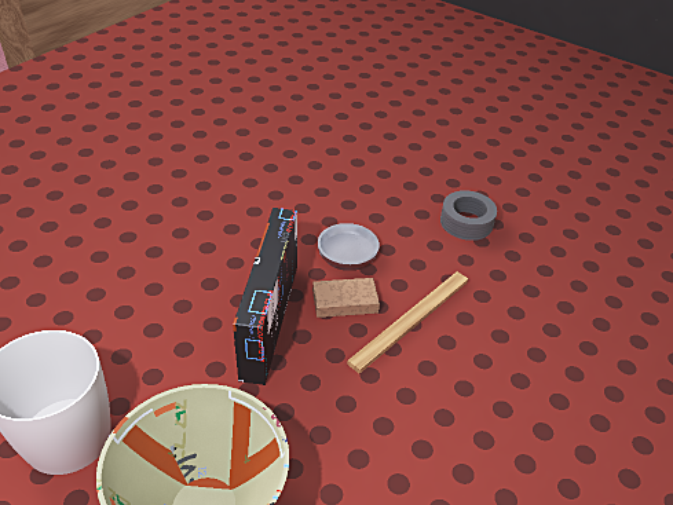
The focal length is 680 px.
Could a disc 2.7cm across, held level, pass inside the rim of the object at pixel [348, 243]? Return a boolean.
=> True
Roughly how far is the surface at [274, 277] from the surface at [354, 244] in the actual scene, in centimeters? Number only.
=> 13.9
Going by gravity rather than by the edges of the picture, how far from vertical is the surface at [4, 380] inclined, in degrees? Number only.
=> 2
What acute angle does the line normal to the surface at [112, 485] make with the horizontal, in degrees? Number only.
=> 22
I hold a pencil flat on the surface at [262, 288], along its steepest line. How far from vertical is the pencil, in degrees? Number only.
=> 90
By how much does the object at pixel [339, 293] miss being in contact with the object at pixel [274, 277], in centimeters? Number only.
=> 1.8
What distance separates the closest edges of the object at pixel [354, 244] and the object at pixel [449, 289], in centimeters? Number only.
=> 5.9
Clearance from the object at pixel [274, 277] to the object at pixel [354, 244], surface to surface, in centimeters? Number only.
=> 2.3
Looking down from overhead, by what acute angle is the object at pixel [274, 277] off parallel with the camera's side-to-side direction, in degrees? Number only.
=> 82
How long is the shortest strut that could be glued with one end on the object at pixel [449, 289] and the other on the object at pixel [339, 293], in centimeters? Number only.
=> 1.8
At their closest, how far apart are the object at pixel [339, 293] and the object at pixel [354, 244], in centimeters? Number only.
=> 1.9
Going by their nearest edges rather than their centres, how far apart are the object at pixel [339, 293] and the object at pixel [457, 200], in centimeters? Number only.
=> 10.5
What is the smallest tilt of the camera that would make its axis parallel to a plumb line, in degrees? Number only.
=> 48
